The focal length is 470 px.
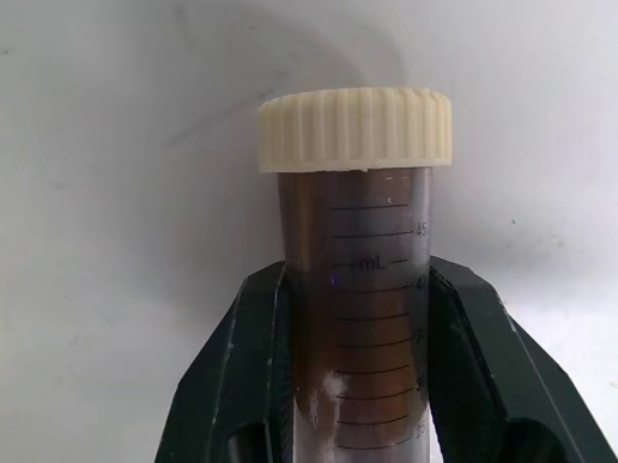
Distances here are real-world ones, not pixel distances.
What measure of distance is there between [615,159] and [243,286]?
0.270 feet

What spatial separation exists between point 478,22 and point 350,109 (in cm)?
4.2

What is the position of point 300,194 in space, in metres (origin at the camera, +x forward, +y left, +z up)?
(0.077, 0.001, 0.006)

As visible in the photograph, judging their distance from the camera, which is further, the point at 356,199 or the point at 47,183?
the point at 47,183

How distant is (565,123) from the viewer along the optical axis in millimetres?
98

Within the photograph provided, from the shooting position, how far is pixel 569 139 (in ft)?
0.323

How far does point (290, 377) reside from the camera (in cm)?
7.8

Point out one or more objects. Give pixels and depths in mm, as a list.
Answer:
- cream cap (356, 129): 72 mm

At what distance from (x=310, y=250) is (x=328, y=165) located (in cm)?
1.4

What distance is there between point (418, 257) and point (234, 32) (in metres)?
0.056

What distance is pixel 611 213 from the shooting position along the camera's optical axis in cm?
10.3

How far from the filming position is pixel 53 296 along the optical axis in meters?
0.107

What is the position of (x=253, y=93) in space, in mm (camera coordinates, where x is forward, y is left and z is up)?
(96, 11, 28)

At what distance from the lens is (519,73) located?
9.5 centimetres

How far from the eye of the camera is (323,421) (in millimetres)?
85

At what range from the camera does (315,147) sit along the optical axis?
2.87 inches

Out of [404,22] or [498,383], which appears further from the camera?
[404,22]

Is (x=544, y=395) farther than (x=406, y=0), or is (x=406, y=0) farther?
(x=406, y=0)
